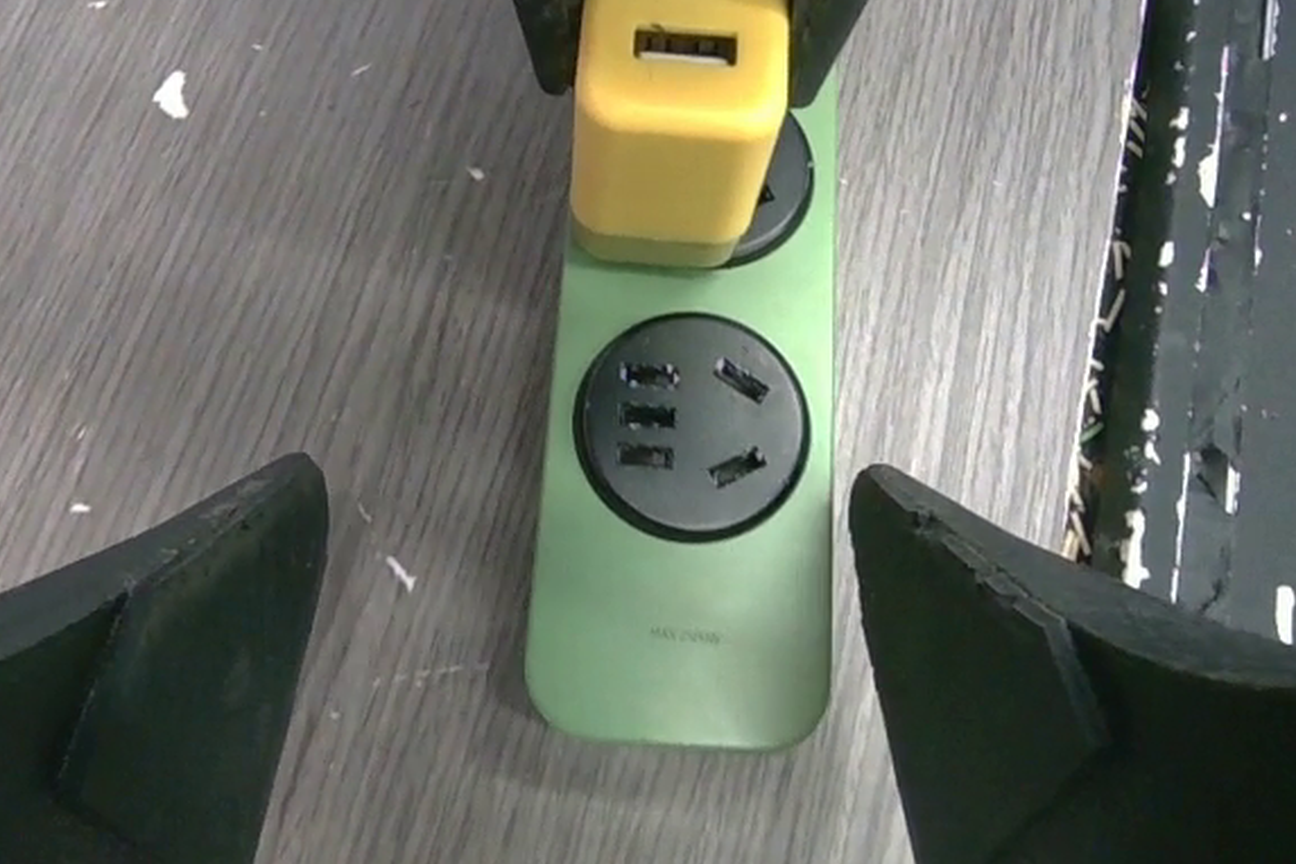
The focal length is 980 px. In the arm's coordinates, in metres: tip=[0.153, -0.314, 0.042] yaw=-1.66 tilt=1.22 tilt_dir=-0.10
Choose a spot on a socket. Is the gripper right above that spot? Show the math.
Socket: at (693, 412)
Where the gripper would land: (587, 485)
Gap right in the image ≈ 0.016 m
Gap up in the image ≈ 0.009 m
Image right, in the arm's axes = (cos(yaw), sin(yaw)) = (cos(-1.66), sin(-1.66)) = (-0.089, -0.996)
Image up, in the arm's axes = (-sin(yaw), cos(yaw)) = (0.996, -0.089)
Move = gap right × image right + gap up × image up = 0.016 × (-0.089, -0.996) + 0.009 × (0.996, -0.089) = (0.008, -0.017) m
New position = tip + move = (0.153, -0.314) + (0.008, -0.017) = (0.161, -0.331) m
Length of the move = √(0.008² + (-0.017)²) = 0.019 m
Lined up (within 0.02 m)? 0.019 < 0.02, so yes
